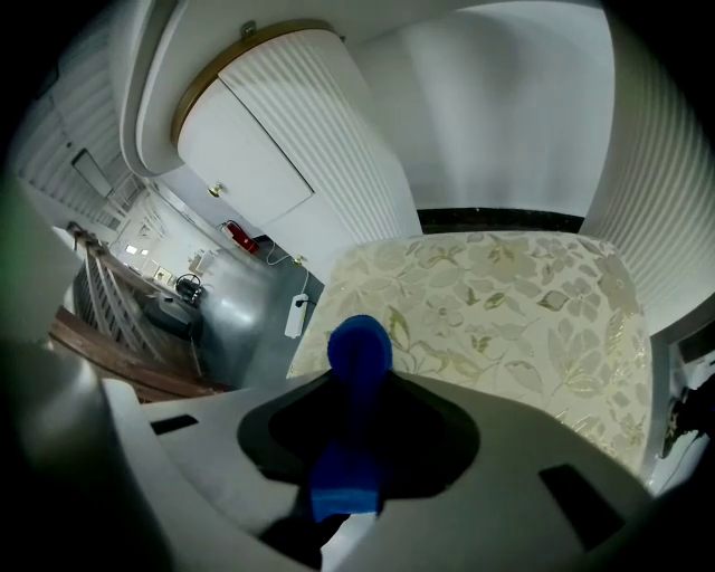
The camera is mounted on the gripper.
Input: Straight-line distance, pixel column 315, row 193 to pixel column 368, row 213?
A) 4 in
B) 3 in
C) 2 in
D) 6 in
Output: A
Input: how far away is pixel column 294, row 312 from the camera in this shot
A) 47 in
B) 68 in
C) 98 in
D) 33 in
Output: D
Input: Taking pixel column 368, row 213 as the closer one, how much farther is pixel column 275, row 285?
A) 19 in
B) 54 in
C) 32 in
Output: C
Input: Estimate depth: pixel column 496, row 186.
A) 34 in
B) 18 in
Output: B
Input: Pixel column 293, row 391 and pixel column 315, row 193: which of them is farther from the lens?
A) pixel column 315, row 193
B) pixel column 293, row 391
Output: A
Input: Depth estimate for pixel column 387, row 370, please.
A) 4 in
B) 2 in
Output: A
